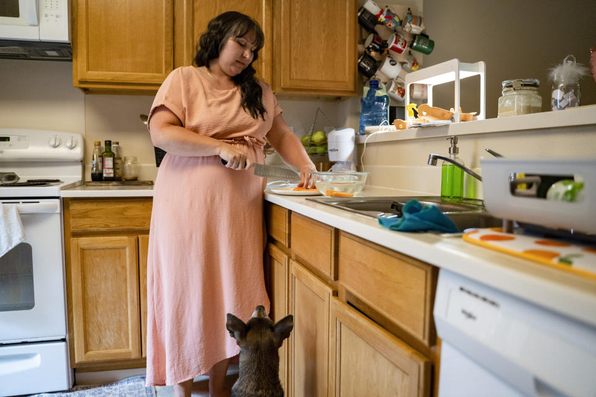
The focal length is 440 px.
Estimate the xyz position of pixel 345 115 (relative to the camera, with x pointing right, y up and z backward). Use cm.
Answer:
(27, 47, -247)

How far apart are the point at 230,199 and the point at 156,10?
1148mm

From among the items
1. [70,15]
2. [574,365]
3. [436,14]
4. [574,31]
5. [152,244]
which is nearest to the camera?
[574,365]

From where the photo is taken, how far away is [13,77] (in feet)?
7.35

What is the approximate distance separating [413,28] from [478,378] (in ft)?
6.50

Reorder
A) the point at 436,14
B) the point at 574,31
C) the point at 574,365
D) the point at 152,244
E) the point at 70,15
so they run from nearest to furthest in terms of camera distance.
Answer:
the point at 574,365 → the point at 152,244 → the point at 70,15 → the point at 436,14 → the point at 574,31

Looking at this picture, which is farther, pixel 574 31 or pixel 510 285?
pixel 574 31

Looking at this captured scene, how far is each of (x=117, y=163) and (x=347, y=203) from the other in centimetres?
153

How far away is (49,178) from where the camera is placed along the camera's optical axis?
2240mm

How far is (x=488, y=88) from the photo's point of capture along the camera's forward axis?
108 inches

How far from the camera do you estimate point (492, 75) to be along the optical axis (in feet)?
8.93

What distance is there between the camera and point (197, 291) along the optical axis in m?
1.47

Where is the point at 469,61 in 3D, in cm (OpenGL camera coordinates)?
(97, 77, -247)

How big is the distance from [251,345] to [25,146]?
5.70ft

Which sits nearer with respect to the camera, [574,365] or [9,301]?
[574,365]

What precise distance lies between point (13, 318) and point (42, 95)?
114 centimetres

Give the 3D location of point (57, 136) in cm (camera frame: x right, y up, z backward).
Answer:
(-123, 32, -224)

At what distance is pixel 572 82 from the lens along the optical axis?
118cm

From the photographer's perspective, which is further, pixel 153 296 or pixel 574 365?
pixel 153 296

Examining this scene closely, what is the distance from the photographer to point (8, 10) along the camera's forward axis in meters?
1.90

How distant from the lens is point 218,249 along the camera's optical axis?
149 cm

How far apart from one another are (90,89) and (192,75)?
3.45ft

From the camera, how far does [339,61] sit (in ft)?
7.34
